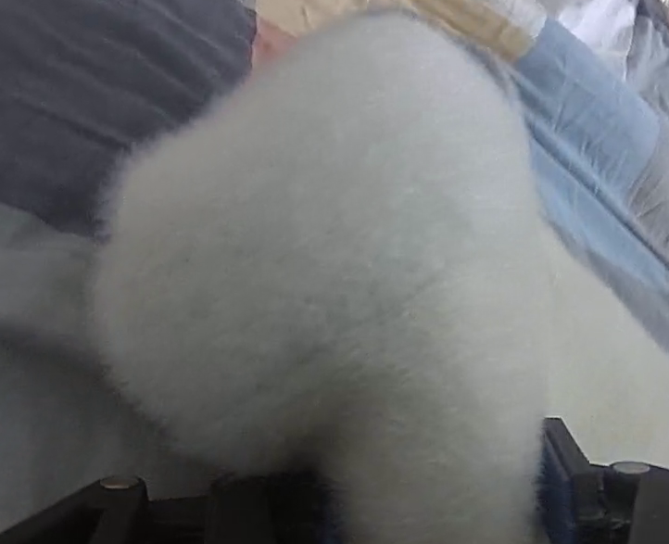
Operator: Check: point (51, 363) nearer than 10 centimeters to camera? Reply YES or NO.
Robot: NO
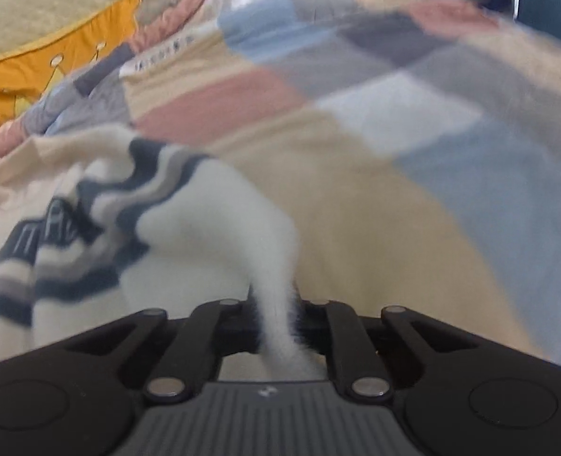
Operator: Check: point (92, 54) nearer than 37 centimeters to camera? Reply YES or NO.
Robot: NO
